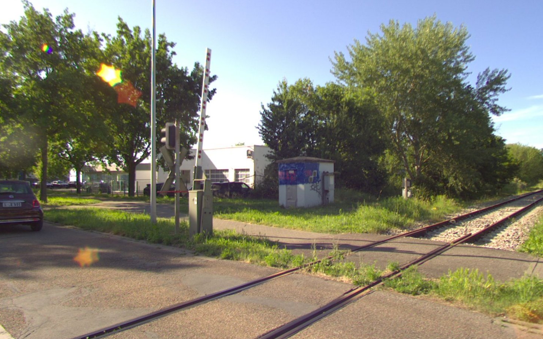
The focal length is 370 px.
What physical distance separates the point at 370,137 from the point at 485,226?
1574 cm

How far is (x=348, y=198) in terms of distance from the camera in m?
22.2

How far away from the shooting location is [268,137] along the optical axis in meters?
26.8

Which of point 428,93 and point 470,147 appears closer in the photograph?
point 428,93

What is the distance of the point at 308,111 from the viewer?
29.2m

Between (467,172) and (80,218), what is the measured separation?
31.6 meters

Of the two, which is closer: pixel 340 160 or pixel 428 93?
pixel 340 160

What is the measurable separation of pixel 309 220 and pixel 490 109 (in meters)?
33.1

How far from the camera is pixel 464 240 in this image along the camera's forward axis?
9964mm

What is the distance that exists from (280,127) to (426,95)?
1342 cm

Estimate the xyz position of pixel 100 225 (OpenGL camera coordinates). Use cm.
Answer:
(-535, -170, -1173)

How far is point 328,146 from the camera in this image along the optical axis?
82.5ft

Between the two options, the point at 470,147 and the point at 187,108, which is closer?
the point at 187,108

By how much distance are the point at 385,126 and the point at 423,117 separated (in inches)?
310

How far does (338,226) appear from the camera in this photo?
36.6ft

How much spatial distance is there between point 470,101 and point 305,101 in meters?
17.2

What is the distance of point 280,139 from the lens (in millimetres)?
27423

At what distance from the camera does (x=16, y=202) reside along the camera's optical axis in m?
9.49

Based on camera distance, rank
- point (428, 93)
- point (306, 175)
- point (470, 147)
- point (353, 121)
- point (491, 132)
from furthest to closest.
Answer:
point (491, 132) → point (470, 147) → point (428, 93) → point (353, 121) → point (306, 175)

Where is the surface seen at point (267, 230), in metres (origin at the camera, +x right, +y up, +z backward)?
(-0.11, -1.78, -11.13)

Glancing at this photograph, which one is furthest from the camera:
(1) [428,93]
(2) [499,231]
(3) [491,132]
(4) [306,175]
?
(3) [491,132]

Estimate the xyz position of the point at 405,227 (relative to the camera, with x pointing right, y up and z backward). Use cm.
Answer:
(446, -187, -1225)

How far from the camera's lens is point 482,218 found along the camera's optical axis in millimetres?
16264
